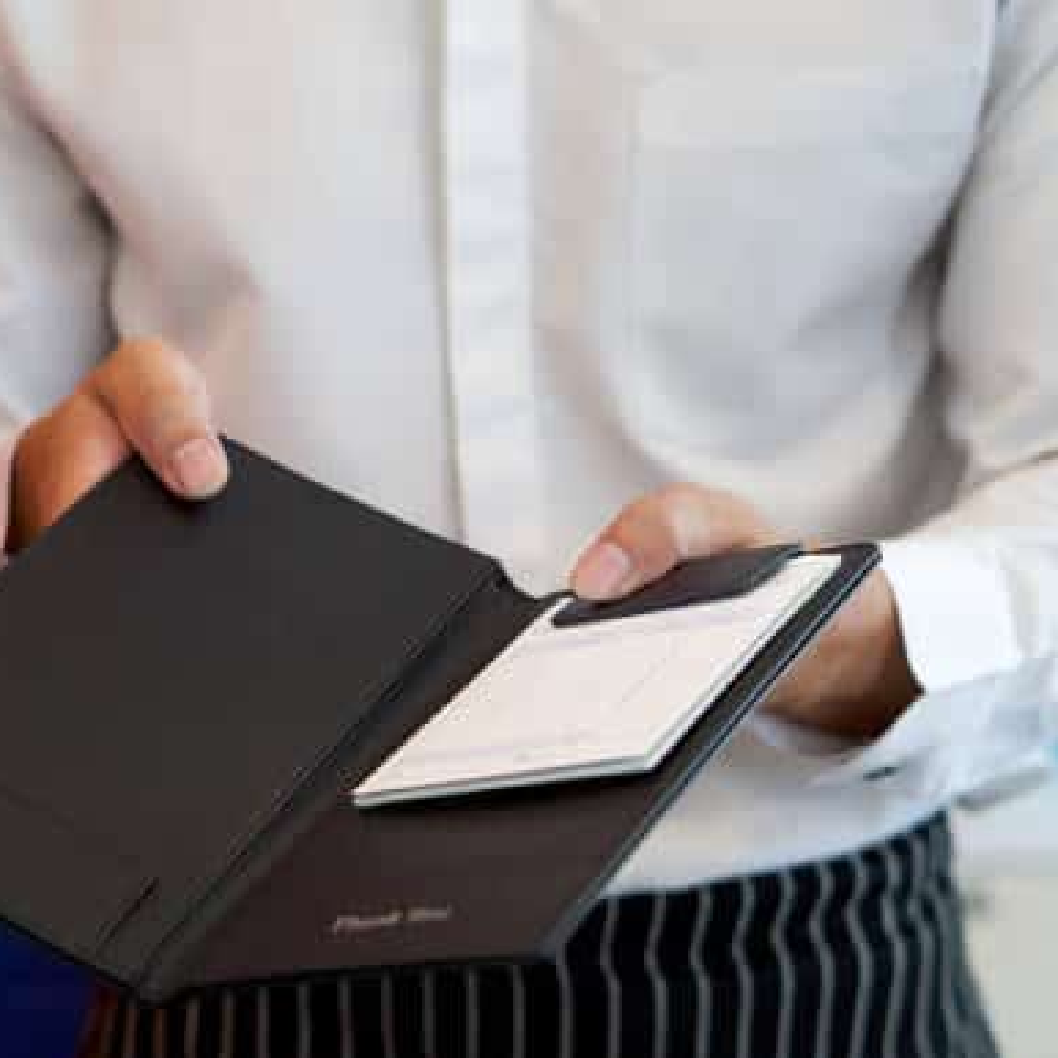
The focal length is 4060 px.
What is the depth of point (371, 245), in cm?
158.5
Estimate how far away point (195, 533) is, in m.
1.44
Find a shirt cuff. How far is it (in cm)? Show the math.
Location: (933, 653)
Edge pixels: (834, 782), (988, 566)
Size in the image = √((988 - 834)² + (782 - 566)²) = 265 px
True size ≈ 9.6 cm
Depth = focal length · true size / size in the image = 4060 · 9.6 / 265 = 147.1 cm
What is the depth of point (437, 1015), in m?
1.54
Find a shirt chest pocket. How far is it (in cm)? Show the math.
Location: (779, 234)
Edge pixels: (648, 428), (889, 69)
Size in the image = √((889 - 648)² + (428 - 69)²) = 432 px
True size ≈ 16.8 cm
Depth = focal length · true size / size in the image = 4060 · 16.8 / 432 = 157.9 cm
